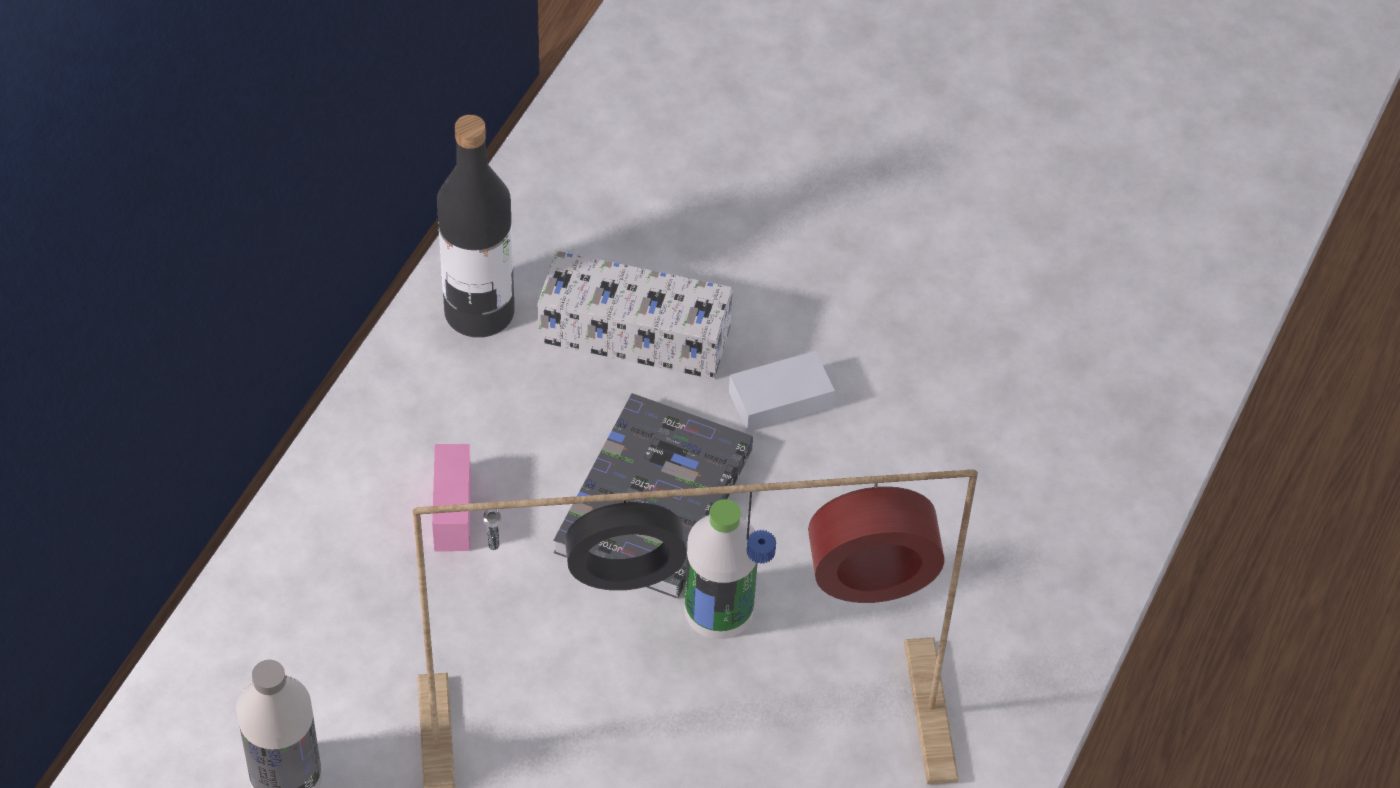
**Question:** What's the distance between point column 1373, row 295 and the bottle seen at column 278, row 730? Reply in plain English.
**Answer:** Estimated: 6.8 ft.

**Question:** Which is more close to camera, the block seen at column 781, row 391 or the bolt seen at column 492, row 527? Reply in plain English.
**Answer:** Should be the bolt.

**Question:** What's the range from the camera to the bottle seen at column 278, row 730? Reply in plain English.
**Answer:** Approximately 9.0 ft.

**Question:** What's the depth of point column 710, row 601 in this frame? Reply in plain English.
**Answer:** I'd estimate 9.6 ft.

